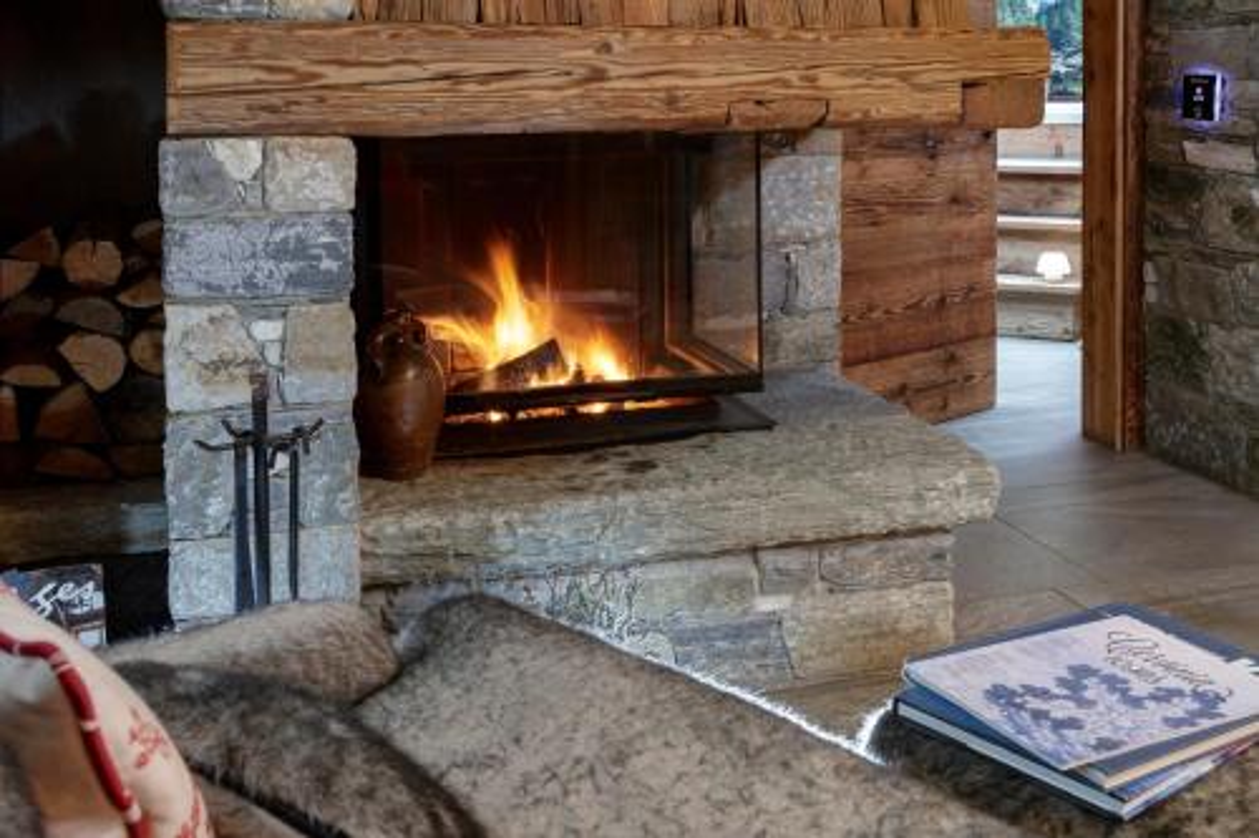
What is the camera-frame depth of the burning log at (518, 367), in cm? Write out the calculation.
Opposite edges: (451, 390), (561, 349)
True size across the view ≈ 24.4 cm
Size in the image = sqrt((561 - 451)^2 + (390 - 349)^2) = 117 px
Focal length ≈ 1650 px
Depth = focal length * true size / size in the image = 1650 * 24.4 / 117 = 344.1 cm
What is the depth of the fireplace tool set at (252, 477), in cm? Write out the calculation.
Opposite edges: (250, 377), (298, 582)
True size across the view ≈ 35.1 cm
Size in the image = sqrt((298 - 250)^2 + (582 - 377)^2) = 211 px
Depth = focal length * true size / size in the image = 1650 * 35.1 / 211 = 274.5 cm
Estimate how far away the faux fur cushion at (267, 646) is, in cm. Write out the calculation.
Opposite edges: (100, 651), (395, 651)
True size across the view ≈ 28.0 cm
Size in the image = 395 - 100 = 295 px
Depth = focal length * true size / size in the image = 1650 * 28.0 / 295 = 156.6 cm
